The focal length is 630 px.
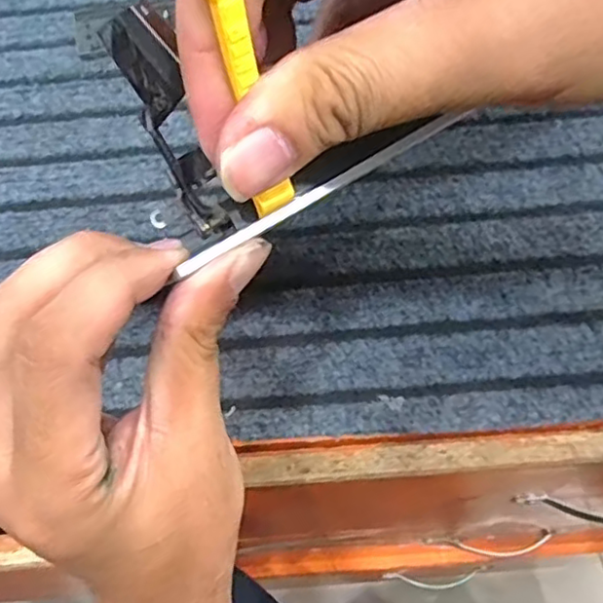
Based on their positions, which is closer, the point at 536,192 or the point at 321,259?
the point at 321,259

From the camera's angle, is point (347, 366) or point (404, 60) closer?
point (404, 60)

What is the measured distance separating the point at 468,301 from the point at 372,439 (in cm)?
10.0

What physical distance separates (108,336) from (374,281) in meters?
0.249

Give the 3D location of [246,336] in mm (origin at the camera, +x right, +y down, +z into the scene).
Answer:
(-32, 21, 354)

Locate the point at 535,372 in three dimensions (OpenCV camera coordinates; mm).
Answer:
(120, 40, 361)

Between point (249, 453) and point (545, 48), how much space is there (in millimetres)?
238

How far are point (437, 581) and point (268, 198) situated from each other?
0.771 meters

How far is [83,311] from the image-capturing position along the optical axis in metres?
0.143

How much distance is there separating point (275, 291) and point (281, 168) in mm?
222

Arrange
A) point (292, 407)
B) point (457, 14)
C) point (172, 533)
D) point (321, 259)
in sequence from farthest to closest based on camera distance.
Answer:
point (321, 259) → point (292, 407) → point (172, 533) → point (457, 14)

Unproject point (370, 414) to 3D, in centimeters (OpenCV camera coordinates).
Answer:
(3.4, 6.1, 33.9)

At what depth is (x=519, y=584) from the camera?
1045mm

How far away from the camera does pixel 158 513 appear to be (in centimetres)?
16.4

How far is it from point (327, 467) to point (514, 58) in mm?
234

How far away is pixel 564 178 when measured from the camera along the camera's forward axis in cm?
43.0

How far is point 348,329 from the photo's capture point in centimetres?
36.4

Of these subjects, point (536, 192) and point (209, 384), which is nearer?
point (209, 384)

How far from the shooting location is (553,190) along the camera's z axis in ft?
1.396

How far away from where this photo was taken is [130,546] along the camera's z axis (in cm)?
15.9

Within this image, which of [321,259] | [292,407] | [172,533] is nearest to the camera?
[172,533]

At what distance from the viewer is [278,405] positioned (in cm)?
33.6

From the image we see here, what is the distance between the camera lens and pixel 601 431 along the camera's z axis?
35.5cm
